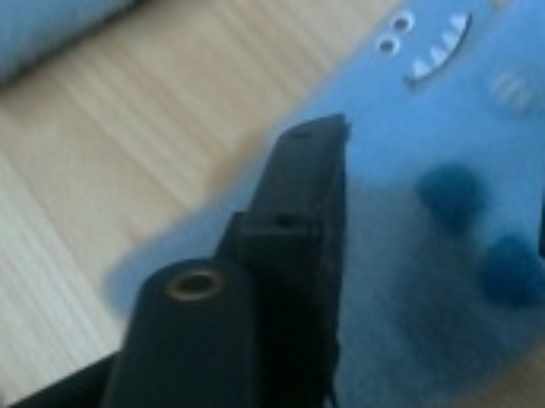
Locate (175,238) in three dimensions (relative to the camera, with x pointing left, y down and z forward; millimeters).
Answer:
(20, 7, 155)

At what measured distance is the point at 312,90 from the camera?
0.521ft

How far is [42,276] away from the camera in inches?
6.28

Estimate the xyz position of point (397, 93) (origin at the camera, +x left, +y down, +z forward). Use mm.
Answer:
(-23, -20, 122)

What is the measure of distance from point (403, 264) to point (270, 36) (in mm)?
83

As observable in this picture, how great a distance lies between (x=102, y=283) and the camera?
0.512 feet

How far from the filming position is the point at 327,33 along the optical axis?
0.165 meters

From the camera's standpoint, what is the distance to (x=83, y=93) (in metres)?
0.174

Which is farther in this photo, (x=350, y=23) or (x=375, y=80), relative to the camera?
(x=350, y=23)

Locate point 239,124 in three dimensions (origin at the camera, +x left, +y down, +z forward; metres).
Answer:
(0.007, -0.018, 0.162)

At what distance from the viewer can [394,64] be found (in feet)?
0.413

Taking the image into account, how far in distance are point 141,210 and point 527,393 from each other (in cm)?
9.0

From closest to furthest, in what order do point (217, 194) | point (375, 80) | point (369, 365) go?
point (369, 365)
point (375, 80)
point (217, 194)

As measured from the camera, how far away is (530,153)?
0.109m

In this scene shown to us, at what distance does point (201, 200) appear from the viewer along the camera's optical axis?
157 millimetres

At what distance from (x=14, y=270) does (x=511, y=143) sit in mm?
111

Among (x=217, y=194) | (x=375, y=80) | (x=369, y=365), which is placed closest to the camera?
(x=369, y=365)

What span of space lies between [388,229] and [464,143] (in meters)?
0.020

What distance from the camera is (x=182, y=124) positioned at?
165 mm

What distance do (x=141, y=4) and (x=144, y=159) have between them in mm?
44

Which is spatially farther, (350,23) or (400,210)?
(350,23)

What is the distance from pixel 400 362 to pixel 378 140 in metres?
0.038

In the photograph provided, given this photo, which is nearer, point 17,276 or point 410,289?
point 410,289
